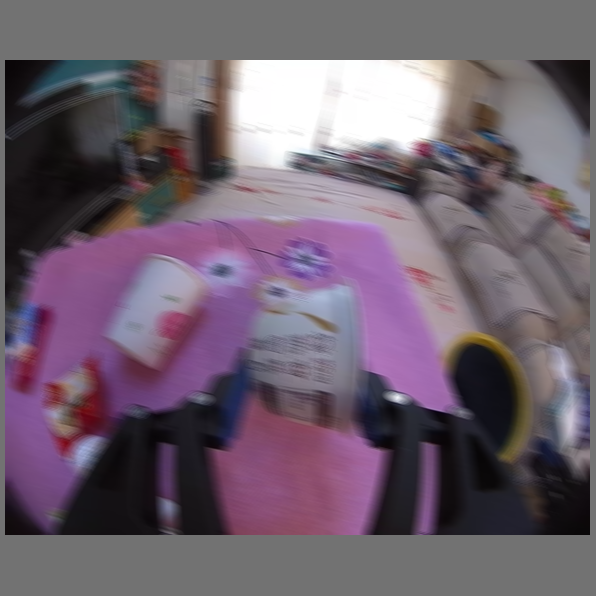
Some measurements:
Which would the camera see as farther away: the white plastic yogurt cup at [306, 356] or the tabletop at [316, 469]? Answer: The tabletop, I'd say.
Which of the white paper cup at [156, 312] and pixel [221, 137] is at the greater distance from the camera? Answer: It's pixel [221, 137].
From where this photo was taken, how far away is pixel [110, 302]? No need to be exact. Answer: It's roughly 20 cm from the lens.
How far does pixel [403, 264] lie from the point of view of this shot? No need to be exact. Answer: 115 cm from the camera.
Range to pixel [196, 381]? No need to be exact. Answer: 17 cm from the camera.
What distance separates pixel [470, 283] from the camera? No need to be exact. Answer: It's roughly 103 cm from the lens.
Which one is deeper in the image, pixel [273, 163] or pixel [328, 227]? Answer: Pixel [273, 163] sits farther back.
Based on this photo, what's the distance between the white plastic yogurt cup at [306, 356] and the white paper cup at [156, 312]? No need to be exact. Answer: 12 cm
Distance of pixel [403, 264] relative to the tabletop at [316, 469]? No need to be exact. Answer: The distance is about 123 cm.
